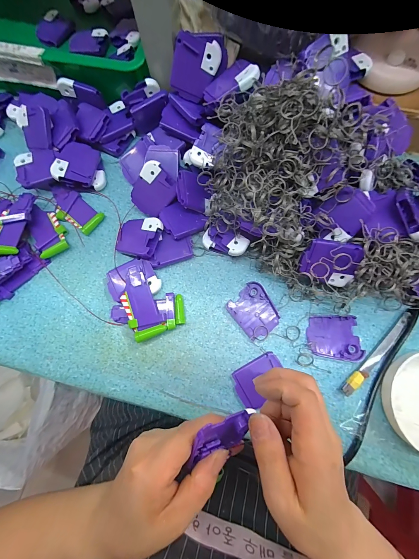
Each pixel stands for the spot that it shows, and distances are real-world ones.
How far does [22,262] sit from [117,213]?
0.134 metres

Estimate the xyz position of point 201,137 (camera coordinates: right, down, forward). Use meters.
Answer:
(-0.010, -0.182, 0.324)

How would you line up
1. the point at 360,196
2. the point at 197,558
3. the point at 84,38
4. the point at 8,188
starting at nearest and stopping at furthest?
the point at 197,558
the point at 360,196
the point at 8,188
the point at 84,38

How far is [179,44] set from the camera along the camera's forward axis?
28.8 centimetres

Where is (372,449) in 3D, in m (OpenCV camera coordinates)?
(0.177, 0.185, 0.276)

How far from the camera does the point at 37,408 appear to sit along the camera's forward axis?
591 millimetres

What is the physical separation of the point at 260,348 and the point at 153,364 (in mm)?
132

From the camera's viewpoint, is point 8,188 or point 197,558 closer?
point 197,558

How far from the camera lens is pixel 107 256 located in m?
0.344

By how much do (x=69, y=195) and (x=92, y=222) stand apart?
5.7 centimetres

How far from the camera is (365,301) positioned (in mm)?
318

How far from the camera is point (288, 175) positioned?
25.5 centimetres

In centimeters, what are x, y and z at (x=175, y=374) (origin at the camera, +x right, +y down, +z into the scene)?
(-4.1, 11.4, 30.4)

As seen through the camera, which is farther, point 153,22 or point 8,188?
point 8,188

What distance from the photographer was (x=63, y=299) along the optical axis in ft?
1.080

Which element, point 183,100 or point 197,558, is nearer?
point 197,558

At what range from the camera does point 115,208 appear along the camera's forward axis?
35.8cm

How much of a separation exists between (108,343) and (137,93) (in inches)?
12.90

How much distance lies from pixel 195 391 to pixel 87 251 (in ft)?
0.756

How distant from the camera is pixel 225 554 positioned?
0.729 feet

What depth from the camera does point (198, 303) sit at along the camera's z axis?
0.324 m

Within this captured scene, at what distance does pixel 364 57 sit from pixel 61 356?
50.8 cm

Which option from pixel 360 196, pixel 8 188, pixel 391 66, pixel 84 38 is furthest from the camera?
pixel 84 38
